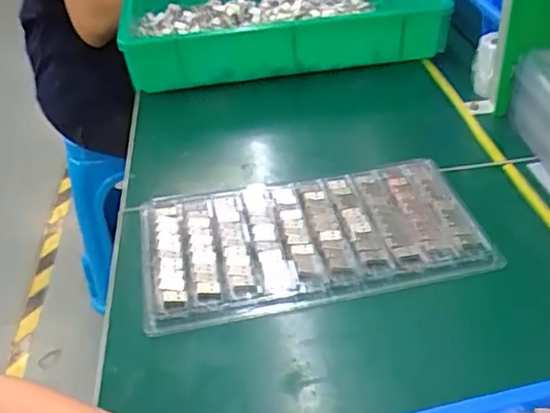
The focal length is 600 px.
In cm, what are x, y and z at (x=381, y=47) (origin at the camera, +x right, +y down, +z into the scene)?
(14.5, -21.4, 81.6)

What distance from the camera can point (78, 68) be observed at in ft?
3.810

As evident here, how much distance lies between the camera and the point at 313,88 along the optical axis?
31.56 inches

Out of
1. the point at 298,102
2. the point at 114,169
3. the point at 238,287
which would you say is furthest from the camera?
the point at 114,169

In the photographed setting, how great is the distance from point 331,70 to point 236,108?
0.140 metres

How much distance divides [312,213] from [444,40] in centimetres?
38.7

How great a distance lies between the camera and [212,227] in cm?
56.3

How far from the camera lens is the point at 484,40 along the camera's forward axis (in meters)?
0.701

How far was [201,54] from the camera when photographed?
0.775 meters

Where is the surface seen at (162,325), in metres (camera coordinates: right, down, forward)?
(-0.088, 0.093, 0.466)

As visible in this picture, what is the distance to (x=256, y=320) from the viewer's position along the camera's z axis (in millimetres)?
468

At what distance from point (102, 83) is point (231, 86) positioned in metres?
0.420

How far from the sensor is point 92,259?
1.529 meters

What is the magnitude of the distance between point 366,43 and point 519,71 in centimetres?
22.9

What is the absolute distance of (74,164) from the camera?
138.1cm

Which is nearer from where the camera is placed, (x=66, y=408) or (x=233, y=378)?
(x=66, y=408)

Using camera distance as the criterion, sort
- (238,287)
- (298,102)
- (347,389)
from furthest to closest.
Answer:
(298,102) > (238,287) > (347,389)

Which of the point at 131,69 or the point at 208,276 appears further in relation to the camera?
the point at 131,69

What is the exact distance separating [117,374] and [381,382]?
7.49 inches

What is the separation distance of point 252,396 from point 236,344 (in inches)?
1.84

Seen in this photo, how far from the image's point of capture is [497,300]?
0.463 meters

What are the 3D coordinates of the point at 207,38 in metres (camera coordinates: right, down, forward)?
(-0.085, -0.211, 0.777)
